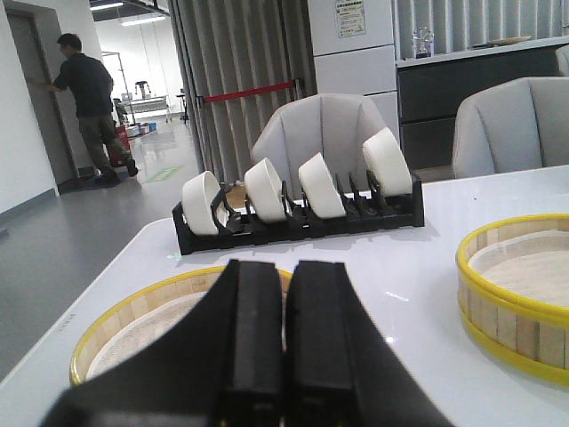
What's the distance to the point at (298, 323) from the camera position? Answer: Roughly 8.7 centimeters.
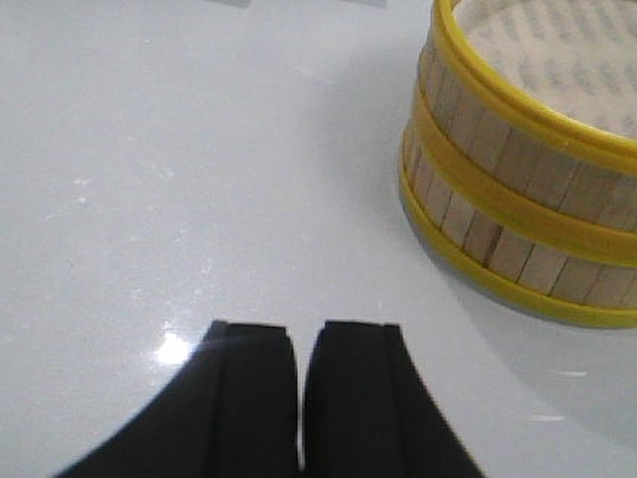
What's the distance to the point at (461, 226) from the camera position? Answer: Roughly 40.0 centimeters.
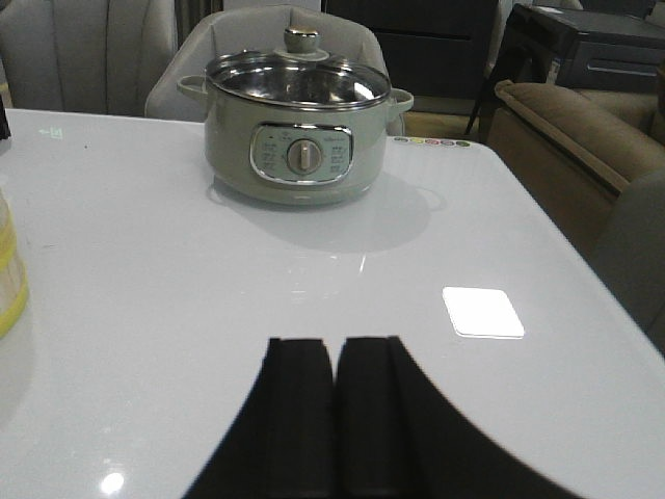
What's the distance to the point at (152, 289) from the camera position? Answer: Roughly 50.1 centimeters.
